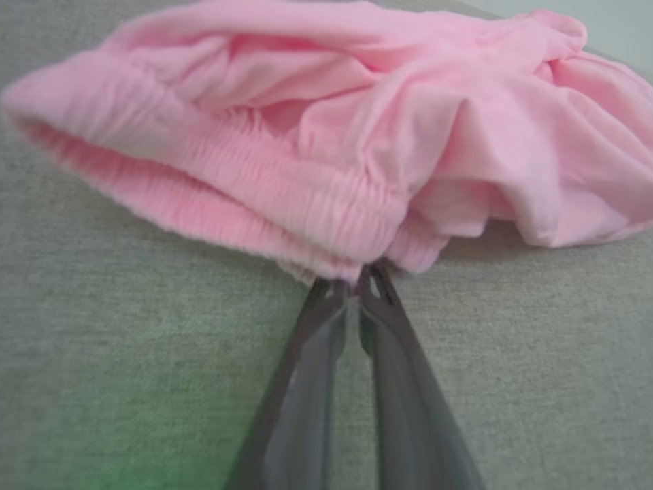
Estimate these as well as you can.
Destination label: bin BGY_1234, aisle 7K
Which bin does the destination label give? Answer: The label gives bin BGY_1234.
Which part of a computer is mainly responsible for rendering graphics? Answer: The GPU (graphics processing unit)
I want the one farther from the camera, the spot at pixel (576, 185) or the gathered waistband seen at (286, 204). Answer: spot at pixel (576, 185)
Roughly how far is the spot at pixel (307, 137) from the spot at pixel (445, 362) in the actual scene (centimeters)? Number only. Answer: 8.0
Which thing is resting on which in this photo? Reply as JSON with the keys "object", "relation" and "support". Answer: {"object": "pink cloth item", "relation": "on", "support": "grey surface"}
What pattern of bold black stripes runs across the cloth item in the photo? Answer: The cloth has no bold black stripes; it is plain pink.
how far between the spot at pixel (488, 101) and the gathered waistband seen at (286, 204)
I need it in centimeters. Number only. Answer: 5.7
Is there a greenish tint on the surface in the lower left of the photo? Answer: Yes, the lower left of the surface has a greenish tint.
